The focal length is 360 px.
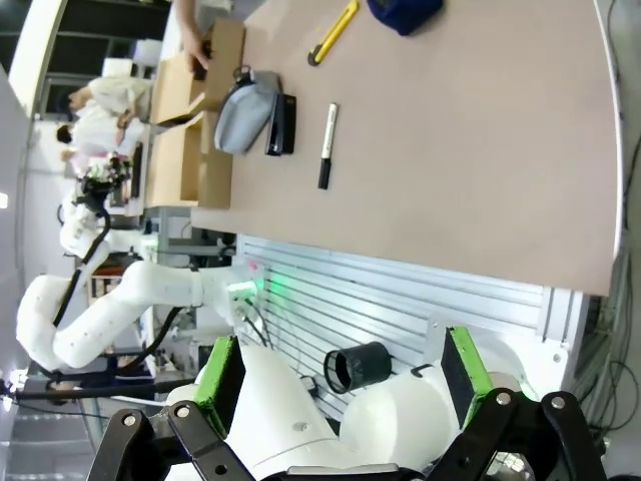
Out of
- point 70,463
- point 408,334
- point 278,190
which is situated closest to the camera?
point 408,334

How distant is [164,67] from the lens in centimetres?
106.0

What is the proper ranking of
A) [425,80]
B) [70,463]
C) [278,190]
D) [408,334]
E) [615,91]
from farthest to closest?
[70,463]
[278,190]
[408,334]
[425,80]
[615,91]

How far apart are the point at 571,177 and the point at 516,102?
0.098 meters

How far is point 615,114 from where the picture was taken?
231mm

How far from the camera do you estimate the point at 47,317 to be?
78.0 centimetres

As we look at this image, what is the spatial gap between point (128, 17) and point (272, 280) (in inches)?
228.26

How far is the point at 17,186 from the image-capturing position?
3996 millimetres

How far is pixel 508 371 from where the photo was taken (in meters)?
0.423

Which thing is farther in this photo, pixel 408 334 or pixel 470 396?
pixel 408 334

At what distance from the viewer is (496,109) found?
33.4 centimetres

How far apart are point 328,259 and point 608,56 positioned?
664mm

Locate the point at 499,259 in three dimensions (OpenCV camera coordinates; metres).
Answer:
(0.182, 0.009, 0.340)

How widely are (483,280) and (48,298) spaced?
3.471 ft

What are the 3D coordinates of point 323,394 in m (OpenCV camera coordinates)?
(0.006, 0.342, 0.818)

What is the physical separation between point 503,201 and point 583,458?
315 millimetres

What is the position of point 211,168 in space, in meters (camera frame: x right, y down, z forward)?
(-0.270, -0.201, 0.866)

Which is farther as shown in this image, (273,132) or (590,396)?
(590,396)

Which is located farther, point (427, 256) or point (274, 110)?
point (274, 110)

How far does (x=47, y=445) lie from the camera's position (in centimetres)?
260.6

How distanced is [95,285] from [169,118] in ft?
8.515

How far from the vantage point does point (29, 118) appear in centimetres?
416.3

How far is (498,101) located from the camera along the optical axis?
331 mm
